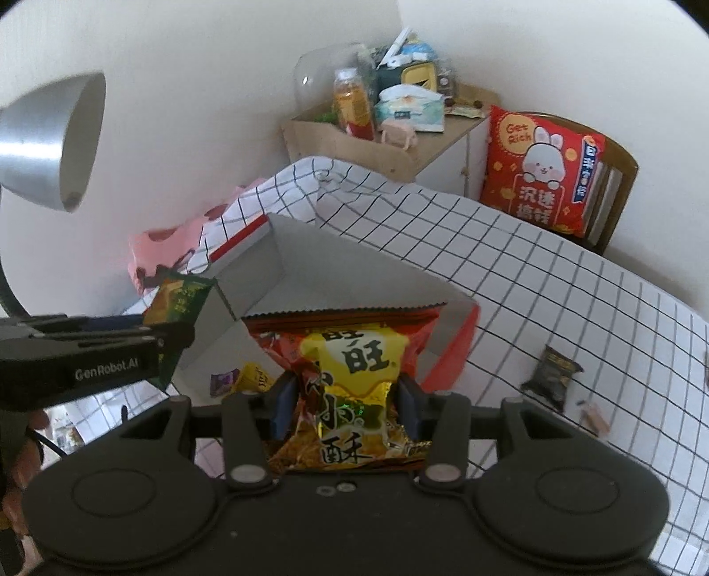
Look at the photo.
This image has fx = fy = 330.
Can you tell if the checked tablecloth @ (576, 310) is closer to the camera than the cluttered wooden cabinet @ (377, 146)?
Yes.
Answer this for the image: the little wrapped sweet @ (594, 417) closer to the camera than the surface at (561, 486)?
No.
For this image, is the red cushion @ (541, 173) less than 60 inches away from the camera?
Yes.
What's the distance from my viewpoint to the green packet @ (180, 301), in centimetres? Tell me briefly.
The green packet @ (180, 301) has a depth from the camera of 22 centimetres.
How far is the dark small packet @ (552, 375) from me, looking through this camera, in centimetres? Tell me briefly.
The camera is separated from the dark small packet @ (552, 375) by 28 centimetres.
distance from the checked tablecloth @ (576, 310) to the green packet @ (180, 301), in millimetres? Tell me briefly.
The 3D distance between the checked tablecloth @ (576, 310) and the green packet @ (180, 301) comes to 439 millimetres.
